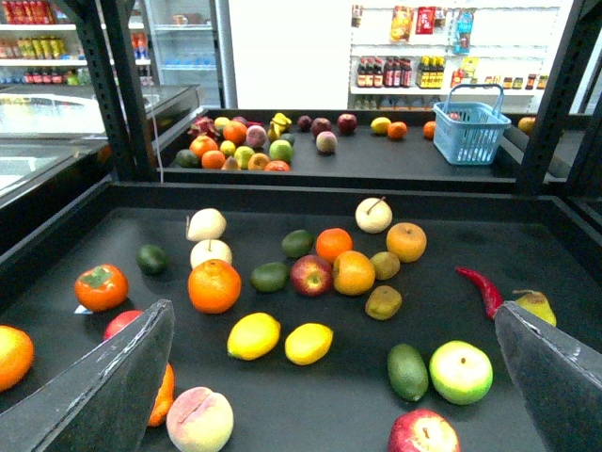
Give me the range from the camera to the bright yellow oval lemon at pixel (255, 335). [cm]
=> 60.0 cm
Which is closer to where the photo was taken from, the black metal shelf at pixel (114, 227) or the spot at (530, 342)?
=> the spot at (530, 342)
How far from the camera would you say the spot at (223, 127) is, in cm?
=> 173.0 cm
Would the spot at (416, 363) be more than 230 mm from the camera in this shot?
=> yes
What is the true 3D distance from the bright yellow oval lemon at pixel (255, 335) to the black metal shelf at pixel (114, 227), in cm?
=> 59.2 cm
